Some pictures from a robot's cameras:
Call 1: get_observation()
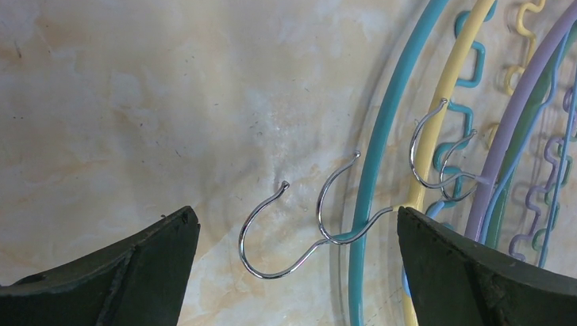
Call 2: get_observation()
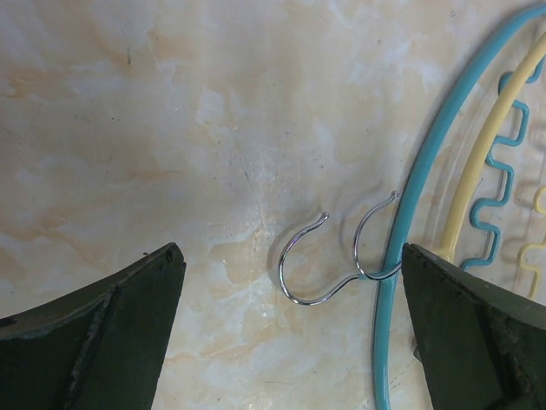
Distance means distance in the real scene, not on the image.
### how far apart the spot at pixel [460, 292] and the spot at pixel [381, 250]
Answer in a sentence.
The vector from the spot at pixel [460, 292] to the spot at pixel [381, 250] has a length of 14.9 cm.

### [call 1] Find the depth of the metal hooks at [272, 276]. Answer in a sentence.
The estimated depth of the metal hooks at [272, 276] from the camera is 21.2 cm.

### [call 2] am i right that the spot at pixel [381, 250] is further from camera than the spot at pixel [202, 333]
Yes

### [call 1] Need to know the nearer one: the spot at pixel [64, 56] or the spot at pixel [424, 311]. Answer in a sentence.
Measured from the camera, the closer of the spot at pixel [64, 56] and the spot at pixel [424, 311] is the spot at pixel [424, 311].

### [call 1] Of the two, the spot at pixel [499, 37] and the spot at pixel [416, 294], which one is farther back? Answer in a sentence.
Comparing the spot at pixel [499, 37] with the spot at pixel [416, 294], the object at greater depth is the spot at pixel [499, 37].

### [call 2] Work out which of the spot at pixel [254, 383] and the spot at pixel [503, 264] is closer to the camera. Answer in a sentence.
Of the spot at pixel [254, 383] and the spot at pixel [503, 264], the camera is closer to the spot at pixel [254, 383].

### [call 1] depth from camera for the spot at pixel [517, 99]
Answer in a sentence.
Looking through the camera, the spot at pixel [517, 99] is about 25.0 cm away.

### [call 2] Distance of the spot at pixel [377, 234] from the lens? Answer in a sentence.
The distance between the lens and the spot at pixel [377, 234] is 23.9 cm.

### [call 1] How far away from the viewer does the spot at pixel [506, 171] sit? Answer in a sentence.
The z-distance from the camera to the spot at pixel [506, 171] is 28.1 cm.

